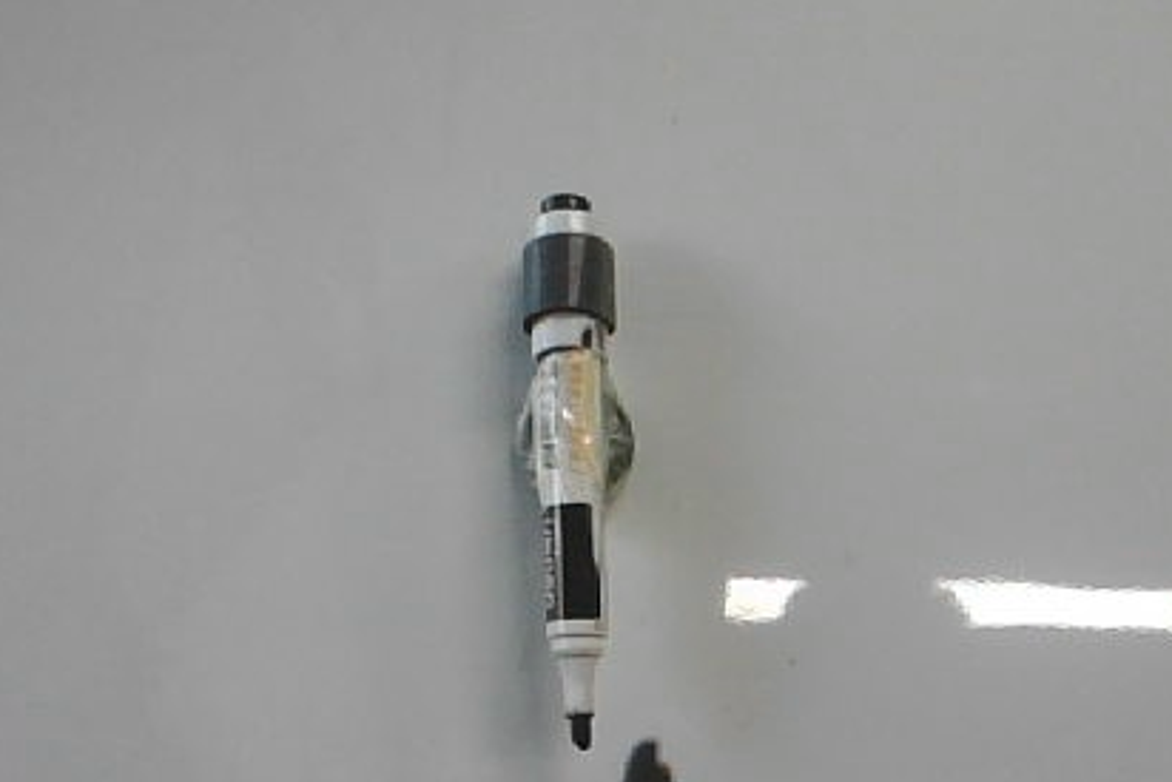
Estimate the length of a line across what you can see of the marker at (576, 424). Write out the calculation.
True span ≈ 13.7 cm
Edges: (576, 194), (576, 746)
Span in the image = 746 - 194 = 552 px
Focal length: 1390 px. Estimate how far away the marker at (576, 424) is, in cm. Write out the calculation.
Distance = focal length * true span / span in the image = 1390 * 13.7 / 552 = 34.5 cm
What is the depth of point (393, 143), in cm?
37.5
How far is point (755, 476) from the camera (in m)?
0.363
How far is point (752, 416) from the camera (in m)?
0.365
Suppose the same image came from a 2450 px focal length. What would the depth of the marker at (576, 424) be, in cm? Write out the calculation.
Distance = focal length * true span / span in the image = 2450 * 13.7 / 552 = 60.8 cm
